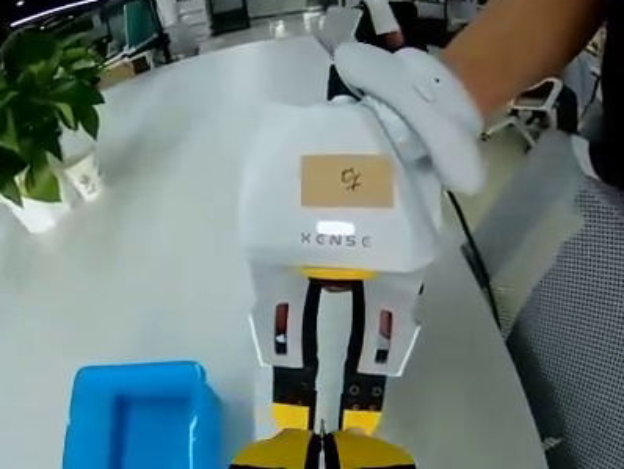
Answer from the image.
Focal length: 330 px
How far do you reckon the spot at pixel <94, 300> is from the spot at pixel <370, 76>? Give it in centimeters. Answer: Just about 38.1 centimeters.
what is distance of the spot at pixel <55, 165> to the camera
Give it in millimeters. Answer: 381 millimeters or so.
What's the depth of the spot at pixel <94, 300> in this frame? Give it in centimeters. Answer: Its depth is about 32.7 centimeters.
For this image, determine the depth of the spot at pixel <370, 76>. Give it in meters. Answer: Depth: 0.092 meters.
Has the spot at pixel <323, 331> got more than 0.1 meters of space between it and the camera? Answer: yes
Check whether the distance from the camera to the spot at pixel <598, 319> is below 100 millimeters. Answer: no
